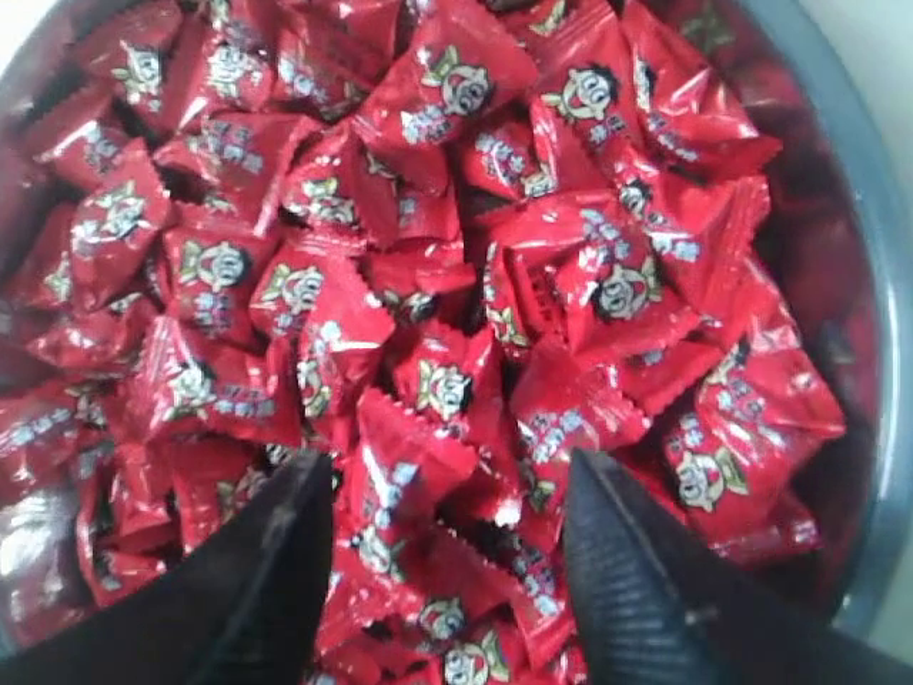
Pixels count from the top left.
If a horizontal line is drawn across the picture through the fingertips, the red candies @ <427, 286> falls above it.
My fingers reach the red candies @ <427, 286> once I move 1 cm to the left, 2 cm up and 6 cm forward.
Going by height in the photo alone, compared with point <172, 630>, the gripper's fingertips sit higher.
